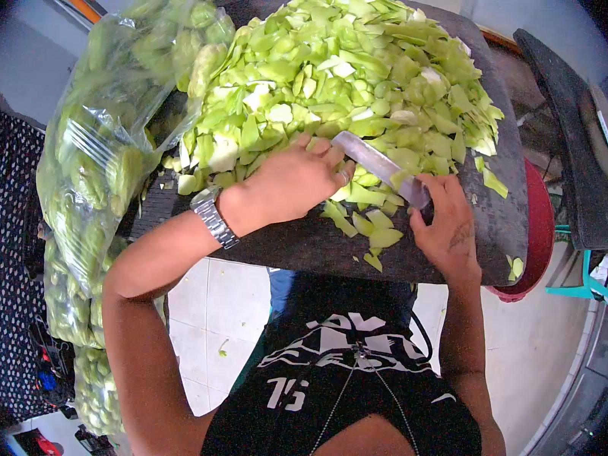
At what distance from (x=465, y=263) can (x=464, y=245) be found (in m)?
0.023

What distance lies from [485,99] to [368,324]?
0.509m

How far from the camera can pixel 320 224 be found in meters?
0.366

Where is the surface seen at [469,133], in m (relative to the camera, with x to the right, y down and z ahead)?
(0.301, -0.169, 0.320)

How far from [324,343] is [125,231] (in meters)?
0.455

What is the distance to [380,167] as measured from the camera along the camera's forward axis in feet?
1.127

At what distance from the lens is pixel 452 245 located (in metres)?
0.253

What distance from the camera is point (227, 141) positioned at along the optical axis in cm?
38.5

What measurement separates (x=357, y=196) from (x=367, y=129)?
4.55 inches

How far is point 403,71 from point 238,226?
0.368 metres

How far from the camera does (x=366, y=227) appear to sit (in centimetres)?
35.3

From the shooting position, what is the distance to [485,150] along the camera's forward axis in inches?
12.46

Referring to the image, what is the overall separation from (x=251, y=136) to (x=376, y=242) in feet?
0.870

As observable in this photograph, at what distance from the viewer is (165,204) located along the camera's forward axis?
410 mm

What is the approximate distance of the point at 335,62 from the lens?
0.316 metres

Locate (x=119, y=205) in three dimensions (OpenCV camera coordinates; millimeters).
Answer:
(-324, -39, 319)

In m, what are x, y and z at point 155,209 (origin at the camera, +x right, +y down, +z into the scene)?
(-0.305, -0.037, 0.413)

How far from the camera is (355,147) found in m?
0.351
